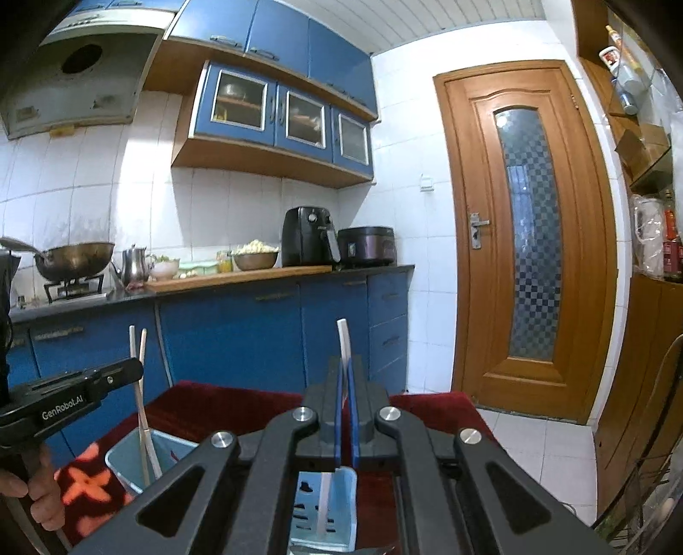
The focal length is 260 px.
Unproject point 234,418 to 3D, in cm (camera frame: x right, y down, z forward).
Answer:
(-17.2, 19.4, 36.0)

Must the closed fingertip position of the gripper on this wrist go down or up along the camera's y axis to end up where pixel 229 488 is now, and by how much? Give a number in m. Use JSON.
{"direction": "down", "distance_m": 0.016}

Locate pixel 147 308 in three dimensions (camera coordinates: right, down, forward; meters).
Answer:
(-0.471, 0.030, 0.503)

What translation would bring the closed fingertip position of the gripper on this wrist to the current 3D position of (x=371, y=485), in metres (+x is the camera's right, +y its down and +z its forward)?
(0.030, 0.166, 0.098)

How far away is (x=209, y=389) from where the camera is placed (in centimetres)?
44.3

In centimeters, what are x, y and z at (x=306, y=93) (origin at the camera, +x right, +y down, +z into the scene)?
(-18.4, -102.8, 102.7)

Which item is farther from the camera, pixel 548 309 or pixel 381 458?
pixel 548 309

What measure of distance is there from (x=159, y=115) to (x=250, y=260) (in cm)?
88.5

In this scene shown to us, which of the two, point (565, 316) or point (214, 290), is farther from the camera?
point (565, 316)

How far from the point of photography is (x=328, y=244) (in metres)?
1.129

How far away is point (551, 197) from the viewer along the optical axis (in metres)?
0.873

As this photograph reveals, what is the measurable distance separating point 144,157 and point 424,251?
1489 mm

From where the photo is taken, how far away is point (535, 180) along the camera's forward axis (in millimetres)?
910

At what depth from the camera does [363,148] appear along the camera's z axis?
1395mm

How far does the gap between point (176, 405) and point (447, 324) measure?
1.296 m

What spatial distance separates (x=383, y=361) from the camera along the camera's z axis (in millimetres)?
1309

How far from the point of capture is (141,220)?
0.825 m

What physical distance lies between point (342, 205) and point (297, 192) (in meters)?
0.356

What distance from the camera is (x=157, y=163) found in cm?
83.4

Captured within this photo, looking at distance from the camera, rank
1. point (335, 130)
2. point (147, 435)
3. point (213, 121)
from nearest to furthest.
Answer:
point (147, 435) → point (213, 121) → point (335, 130)

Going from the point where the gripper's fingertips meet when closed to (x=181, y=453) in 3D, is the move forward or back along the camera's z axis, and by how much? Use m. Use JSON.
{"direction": "forward", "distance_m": 0.029}

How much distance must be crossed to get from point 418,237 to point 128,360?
141.4 cm

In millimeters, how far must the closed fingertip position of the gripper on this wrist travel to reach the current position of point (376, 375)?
1204

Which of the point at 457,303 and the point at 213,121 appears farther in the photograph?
the point at 457,303

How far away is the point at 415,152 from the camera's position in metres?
1.295

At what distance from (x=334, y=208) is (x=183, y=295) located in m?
1.300

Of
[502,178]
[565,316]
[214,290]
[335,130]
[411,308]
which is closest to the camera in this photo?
[214,290]
